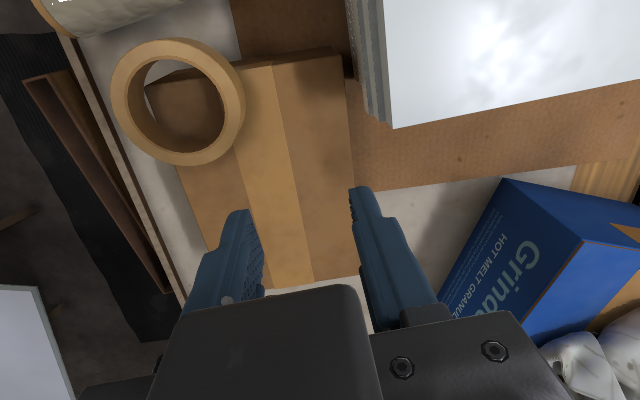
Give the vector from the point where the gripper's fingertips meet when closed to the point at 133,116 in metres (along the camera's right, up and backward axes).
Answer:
(-0.122, 0.069, -0.070)

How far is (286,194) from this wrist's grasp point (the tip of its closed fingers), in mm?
141

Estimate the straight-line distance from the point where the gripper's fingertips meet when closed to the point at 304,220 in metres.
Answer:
0.154

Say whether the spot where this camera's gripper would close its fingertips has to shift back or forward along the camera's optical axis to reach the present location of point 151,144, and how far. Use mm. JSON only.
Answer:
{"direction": "forward", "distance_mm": 79}

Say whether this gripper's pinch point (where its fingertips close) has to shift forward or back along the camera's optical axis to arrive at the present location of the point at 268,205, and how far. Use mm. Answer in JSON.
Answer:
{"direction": "forward", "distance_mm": 143}

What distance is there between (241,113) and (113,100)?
8.4 centimetres

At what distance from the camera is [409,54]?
0.553ft

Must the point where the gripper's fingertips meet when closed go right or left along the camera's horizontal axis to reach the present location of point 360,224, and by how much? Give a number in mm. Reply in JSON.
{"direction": "right", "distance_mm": 23}

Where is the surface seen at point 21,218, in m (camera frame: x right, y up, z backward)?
(-1.008, -0.062, -1.108)

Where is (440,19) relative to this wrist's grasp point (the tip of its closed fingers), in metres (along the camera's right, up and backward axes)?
(0.067, 0.100, -0.004)

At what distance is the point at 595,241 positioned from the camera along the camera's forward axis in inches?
11.52

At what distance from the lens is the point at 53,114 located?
461 mm

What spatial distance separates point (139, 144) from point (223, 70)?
83 millimetres

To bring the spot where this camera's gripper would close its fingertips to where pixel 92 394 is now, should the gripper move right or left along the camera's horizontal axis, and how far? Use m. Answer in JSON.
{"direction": "left", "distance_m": 0.041}

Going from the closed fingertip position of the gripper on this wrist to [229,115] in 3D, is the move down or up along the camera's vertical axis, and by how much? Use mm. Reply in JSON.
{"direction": "up", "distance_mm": 70}

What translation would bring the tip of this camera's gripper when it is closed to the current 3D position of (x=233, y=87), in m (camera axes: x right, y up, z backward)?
(-0.051, 0.087, -0.063)

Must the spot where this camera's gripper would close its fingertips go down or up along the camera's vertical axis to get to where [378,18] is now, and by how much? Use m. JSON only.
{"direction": "up", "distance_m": 0.105}

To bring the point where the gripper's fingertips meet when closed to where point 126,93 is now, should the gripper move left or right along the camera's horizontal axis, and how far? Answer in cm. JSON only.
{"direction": "left", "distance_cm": 12.1}

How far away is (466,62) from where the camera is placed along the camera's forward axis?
0.173m

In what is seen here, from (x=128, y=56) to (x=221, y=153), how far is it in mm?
82
